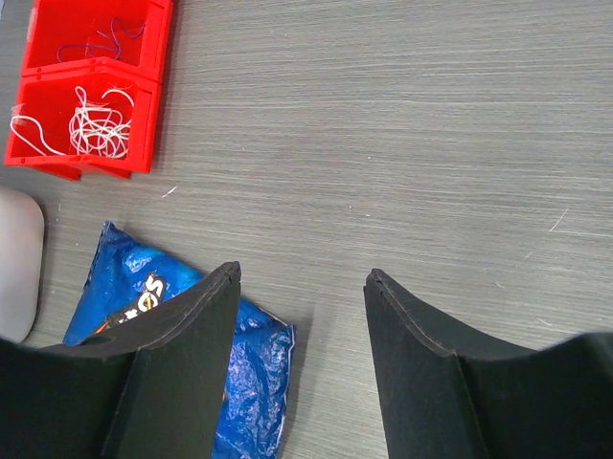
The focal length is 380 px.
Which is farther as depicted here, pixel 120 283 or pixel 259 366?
pixel 120 283

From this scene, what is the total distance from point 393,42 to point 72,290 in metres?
0.512

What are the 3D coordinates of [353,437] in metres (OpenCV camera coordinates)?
(0.045, 0.205, 0.366)

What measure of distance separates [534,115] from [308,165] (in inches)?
9.18

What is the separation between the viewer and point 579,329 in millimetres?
325

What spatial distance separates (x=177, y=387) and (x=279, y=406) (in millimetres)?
314

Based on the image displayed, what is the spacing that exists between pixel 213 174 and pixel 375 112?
207mm

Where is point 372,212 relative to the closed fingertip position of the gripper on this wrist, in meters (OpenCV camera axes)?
(0.070, -0.035, 0.246)

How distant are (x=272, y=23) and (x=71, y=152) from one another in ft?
1.090

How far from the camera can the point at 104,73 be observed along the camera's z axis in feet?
1.464

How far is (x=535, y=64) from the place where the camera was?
0.371 m

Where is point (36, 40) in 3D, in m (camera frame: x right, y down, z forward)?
(-0.363, -0.253, 0.497)

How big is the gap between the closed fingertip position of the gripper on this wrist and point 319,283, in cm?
25.5

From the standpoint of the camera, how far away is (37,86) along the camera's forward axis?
484mm

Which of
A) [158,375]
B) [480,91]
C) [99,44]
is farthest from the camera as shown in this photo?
[99,44]

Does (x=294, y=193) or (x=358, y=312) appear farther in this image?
(x=294, y=193)

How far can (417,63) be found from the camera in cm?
40.7

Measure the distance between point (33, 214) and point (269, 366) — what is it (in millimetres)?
401

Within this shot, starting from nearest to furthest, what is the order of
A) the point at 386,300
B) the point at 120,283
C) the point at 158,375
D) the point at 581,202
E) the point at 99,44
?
the point at 158,375 < the point at 386,300 < the point at 581,202 < the point at 120,283 < the point at 99,44

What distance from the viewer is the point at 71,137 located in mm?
503

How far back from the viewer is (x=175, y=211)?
18.49 inches

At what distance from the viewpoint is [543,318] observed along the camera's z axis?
334mm

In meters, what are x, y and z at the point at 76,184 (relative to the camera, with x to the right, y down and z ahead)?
(-0.329, -0.064, 0.528)

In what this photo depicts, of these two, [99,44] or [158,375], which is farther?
[99,44]

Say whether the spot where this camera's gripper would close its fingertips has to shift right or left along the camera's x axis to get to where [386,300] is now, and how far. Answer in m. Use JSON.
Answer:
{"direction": "right", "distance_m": 0.026}

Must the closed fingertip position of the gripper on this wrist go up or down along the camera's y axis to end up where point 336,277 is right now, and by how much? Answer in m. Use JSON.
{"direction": "down", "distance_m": 0.033}

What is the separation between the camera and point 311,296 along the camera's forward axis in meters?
0.401
